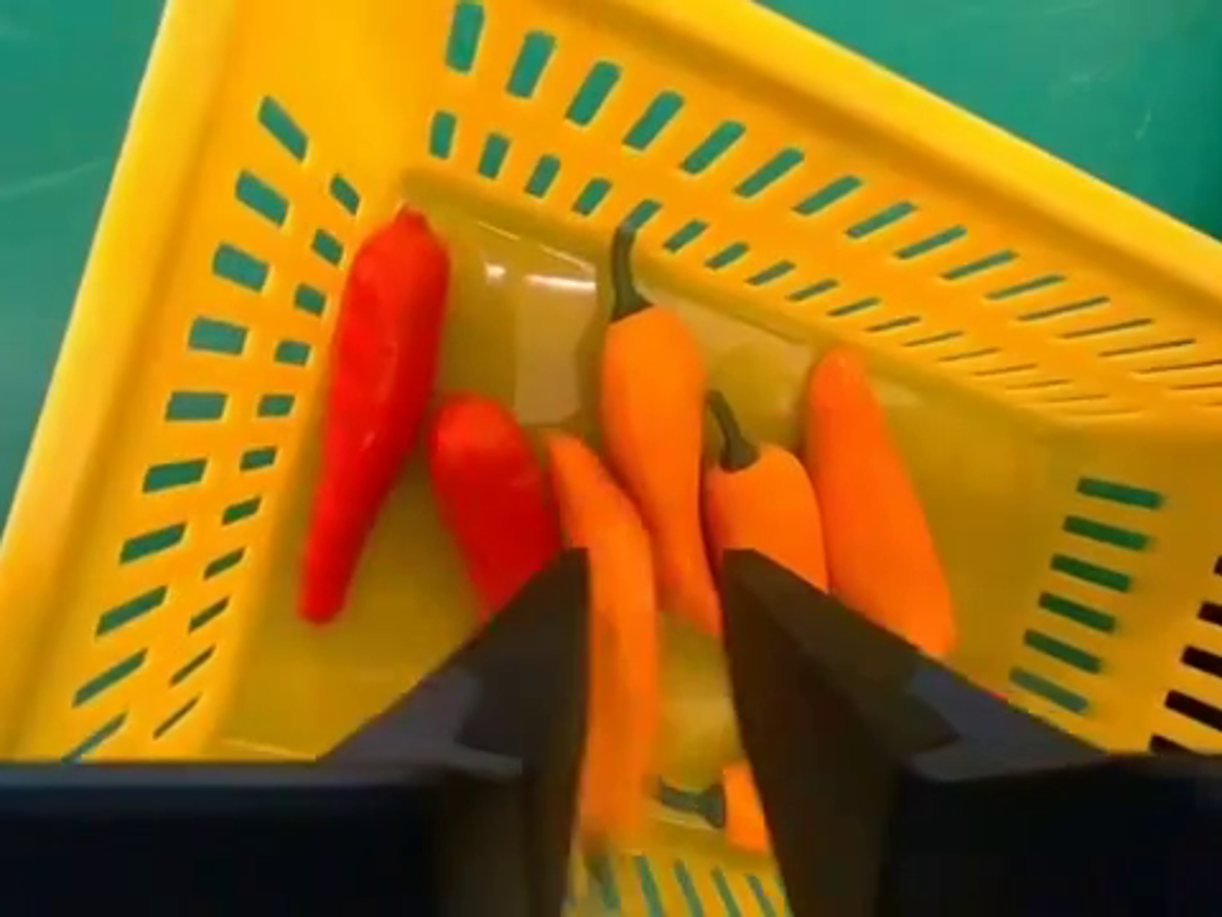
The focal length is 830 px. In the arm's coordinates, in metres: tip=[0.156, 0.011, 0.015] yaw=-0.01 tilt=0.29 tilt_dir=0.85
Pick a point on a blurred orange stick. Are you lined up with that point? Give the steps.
Blurred orange stick: at (617, 638)
Where the gripper would land: (667, 585)
Error right in the image ~ -0.008 m
Error up in the image ~ -0.006 m
Image right, in the arm's axes = (cos(yaw), sin(yaw)) = (cos(-0.01), sin(-0.01)) = (1.000, -0.010)
Image up, in the arm's axes = (-sin(yaw), cos(yaw)) = (0.010, 1.000)
Move = error right * image right + error up * image up = -0.008 * (1.000, -0.010) + (-0.006) * (0.010, 1.000) = (-0.008, -0.006) m
Target = tip + move = (0.156, 0.011) + (-0.008, -0.006) = (0.148, 0.005) m
Length of the move = sqrt((-0.008)**2 + (-0.006)**2) = 0.010 m
Lined up (within 0.02 m)? 0.010 < 0.02, so yes
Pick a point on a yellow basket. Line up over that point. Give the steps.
Yellow basket: at (510, 225)
Where the gripper would land: (667, 585)
Error right in the image ~ -0.019 m
Error up in the image ~ 0.050 m
Image right, in the arm's axes = (cos(yaw), sin(yaw)) = (cos(-0.01), sin(-0.01)) = (1.000, -0.010)
Image up, in the arm's axes = (-sin(yaw), cos(yaw)) = (0.010, 1.000)
Move = error right * image right + error up * image up = -0.019 * (1.000, -0.010) + 0.050 * (0.010, 1.000) = (-0.018, 0.050) m
Target = tip + move = (0.156, 0.011) + (-0.018, 0.050) = (0.138, 0.061) m
Length of the move = sqrt((-0.018)**2 + 0.050**2) = 0.053 m
Lined up already (within 0.02 m)? 0.053 >= 0.02, so no
